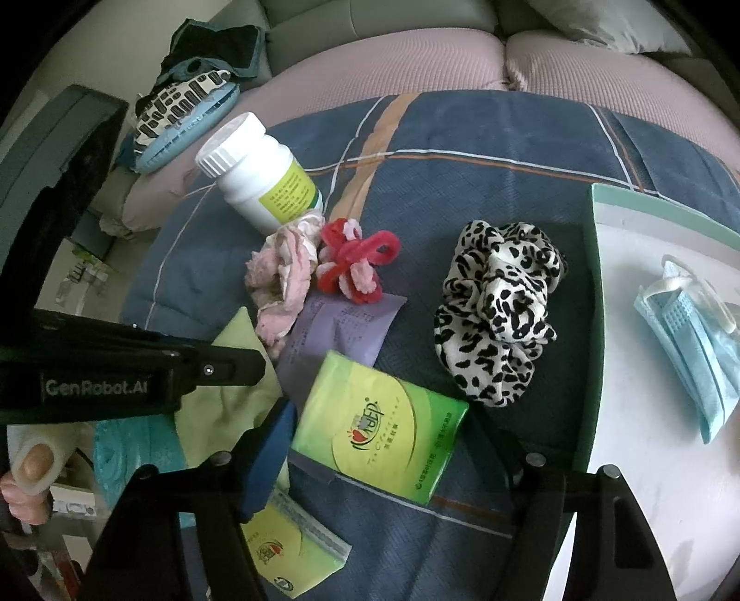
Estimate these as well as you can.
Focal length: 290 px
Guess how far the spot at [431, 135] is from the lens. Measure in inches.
7.5
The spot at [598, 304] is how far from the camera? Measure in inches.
3.6
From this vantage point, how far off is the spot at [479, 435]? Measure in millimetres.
92
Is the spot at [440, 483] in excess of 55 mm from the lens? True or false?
True
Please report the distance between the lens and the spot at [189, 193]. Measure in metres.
0.326
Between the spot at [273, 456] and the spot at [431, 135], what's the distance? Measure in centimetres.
23.9
